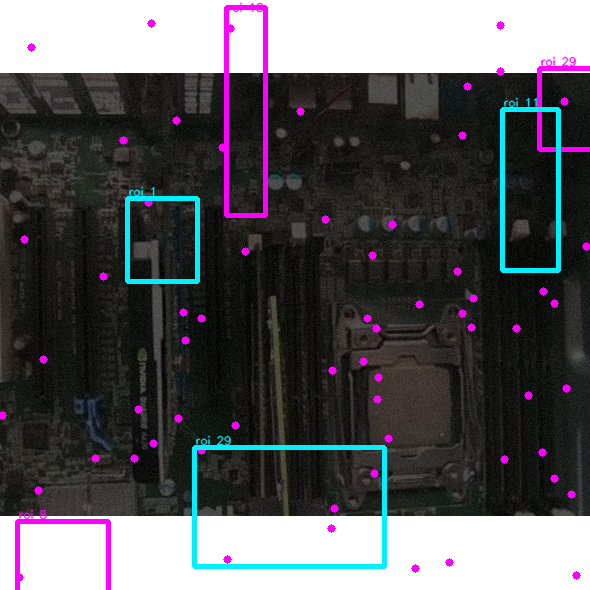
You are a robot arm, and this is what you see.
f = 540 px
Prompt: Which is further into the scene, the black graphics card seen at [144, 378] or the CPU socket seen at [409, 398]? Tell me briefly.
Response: That would be the CPU socket.

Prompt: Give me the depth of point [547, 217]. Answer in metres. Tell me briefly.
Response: Around 0.301 meters.

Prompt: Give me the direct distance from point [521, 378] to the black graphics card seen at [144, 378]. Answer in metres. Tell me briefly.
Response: 0.202 meters

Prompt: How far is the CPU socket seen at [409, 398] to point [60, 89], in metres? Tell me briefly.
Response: I get 0.216 meters.

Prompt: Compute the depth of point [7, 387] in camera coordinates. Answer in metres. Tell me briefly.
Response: Its depth is about 0.242 meters.

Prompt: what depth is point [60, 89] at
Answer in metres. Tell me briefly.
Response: The depth is 0.226 meters.

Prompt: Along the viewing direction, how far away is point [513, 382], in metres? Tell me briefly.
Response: Approximately 0.290 meters.

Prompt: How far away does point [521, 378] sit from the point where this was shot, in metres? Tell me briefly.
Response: About 0.293 meters.

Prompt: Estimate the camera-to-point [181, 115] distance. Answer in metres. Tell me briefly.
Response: Depth: 0.255 meters.

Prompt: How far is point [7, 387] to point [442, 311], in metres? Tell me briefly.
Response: Just about 0.219 meters.

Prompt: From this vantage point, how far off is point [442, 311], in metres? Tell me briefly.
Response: Point [442, 311] sits about 0.287 meters away.

